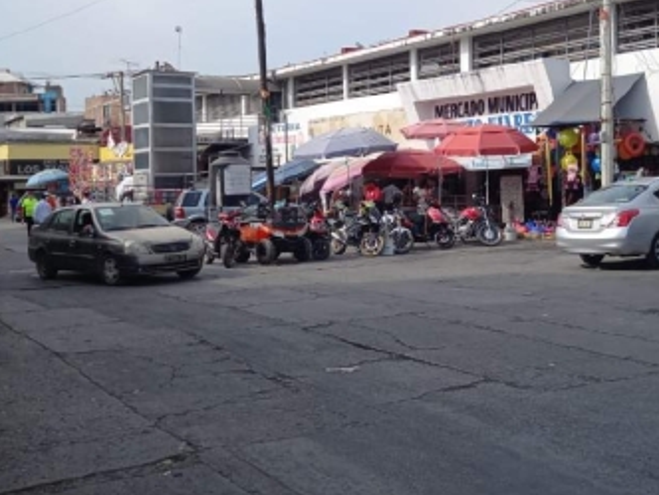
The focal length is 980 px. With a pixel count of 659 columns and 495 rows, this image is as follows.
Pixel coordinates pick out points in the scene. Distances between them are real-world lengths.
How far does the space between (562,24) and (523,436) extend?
2292 cm

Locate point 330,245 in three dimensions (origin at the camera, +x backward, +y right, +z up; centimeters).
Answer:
(-2316, 4, 6)

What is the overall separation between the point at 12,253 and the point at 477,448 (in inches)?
978

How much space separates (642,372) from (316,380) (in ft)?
9.30

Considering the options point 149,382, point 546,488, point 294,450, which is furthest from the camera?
point 149,382

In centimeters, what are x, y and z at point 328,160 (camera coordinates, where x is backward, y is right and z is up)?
(-3191, -2, 285)

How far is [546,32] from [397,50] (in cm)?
701

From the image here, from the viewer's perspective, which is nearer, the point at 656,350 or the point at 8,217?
the point at 656,350

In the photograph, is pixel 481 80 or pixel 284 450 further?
pixel 481 80

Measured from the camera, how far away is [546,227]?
26545 mm

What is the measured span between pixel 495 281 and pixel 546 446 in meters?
9.85

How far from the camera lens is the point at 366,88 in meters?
36.5

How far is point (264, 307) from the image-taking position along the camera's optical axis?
13760 millimetres

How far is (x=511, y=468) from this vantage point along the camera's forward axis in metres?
5.94

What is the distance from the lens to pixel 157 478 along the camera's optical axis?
20.3 ft

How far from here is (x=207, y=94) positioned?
46931 mm

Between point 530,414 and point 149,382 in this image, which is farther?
point 149,382

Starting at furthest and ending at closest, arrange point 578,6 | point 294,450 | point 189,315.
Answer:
1. point 578,6
2. point 189,315
3. point 294,450

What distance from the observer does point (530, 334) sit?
10.5 m

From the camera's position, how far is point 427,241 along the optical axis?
25.0m

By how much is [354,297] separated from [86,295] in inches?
193

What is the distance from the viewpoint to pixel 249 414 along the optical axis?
7608mm

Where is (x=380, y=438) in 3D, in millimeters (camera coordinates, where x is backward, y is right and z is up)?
(-6744, 348, -1282)
